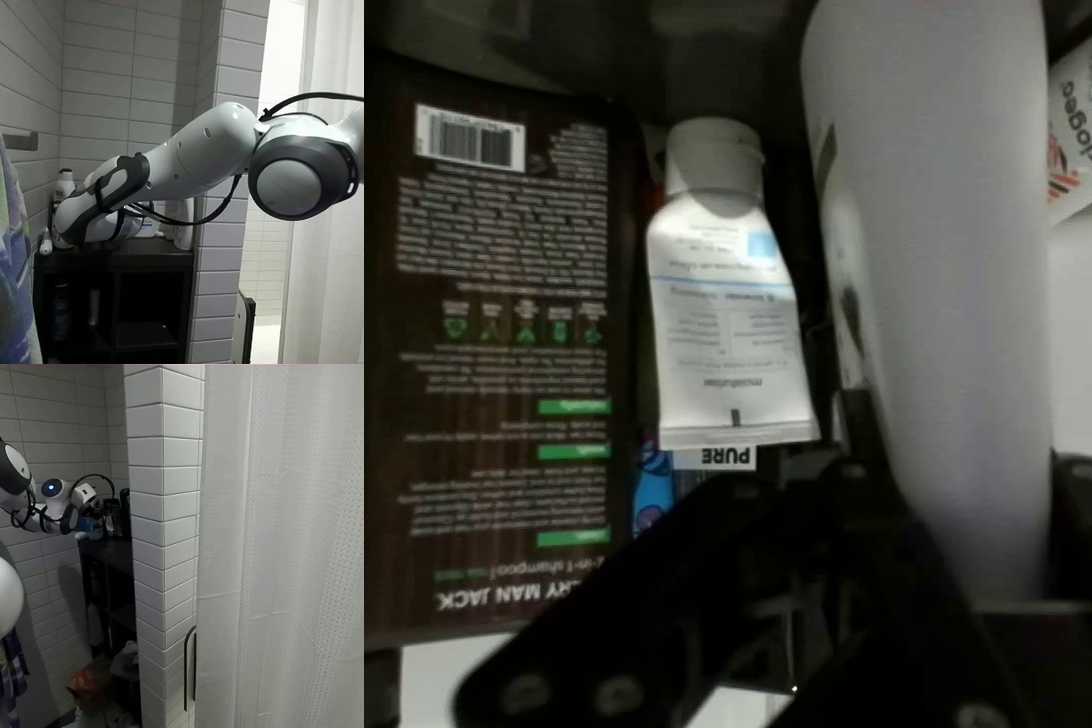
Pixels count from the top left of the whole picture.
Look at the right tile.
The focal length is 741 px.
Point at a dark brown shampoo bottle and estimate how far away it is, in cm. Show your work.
Location: (461, 384)
Edge pixels: (457, 636), (480, 84)
Span in pixels = sqrt((480 - 457)^2 + (636 - 84)^2) = 552 px
Actual span: about 13.3 cm
Distance from the camera = focal length * actual span / span in pixels = 741 * 13.3 / 552 = 17.9 cm
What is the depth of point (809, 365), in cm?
22.6
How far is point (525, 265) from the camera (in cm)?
18.4
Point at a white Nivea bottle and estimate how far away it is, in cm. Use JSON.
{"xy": [945, 254], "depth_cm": 12.1}
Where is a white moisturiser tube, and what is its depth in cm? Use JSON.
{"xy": [729, 322], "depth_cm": 20.9}
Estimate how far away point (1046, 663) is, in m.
0.087
